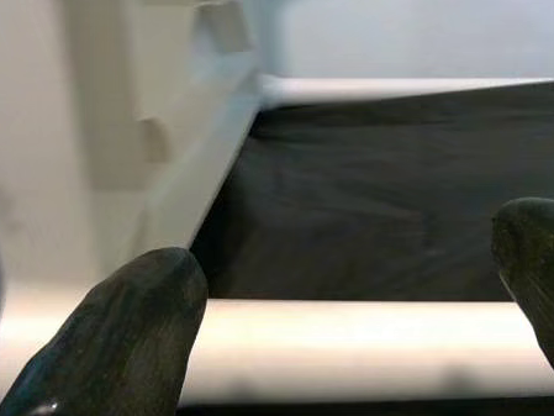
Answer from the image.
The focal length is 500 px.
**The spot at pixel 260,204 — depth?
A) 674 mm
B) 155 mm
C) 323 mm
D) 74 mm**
C

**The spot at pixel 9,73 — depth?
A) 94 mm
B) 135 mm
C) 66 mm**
B

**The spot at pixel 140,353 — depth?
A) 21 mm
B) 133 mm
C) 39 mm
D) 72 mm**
D

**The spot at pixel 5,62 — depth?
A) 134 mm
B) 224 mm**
A

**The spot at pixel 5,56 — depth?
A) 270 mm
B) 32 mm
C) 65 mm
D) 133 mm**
D

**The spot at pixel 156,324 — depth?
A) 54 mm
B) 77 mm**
B

